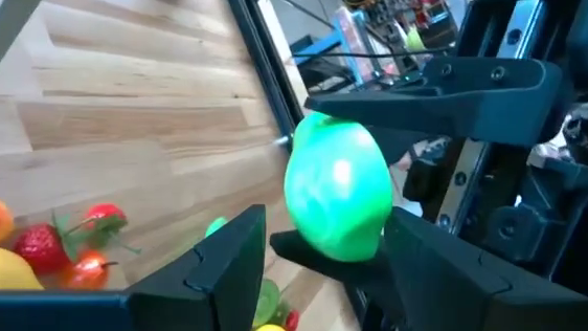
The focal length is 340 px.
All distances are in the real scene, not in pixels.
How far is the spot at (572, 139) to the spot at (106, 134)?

35.4 cm.

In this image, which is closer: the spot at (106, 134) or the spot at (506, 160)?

The spot at (506, 160).

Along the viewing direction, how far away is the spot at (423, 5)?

544.9 cm.

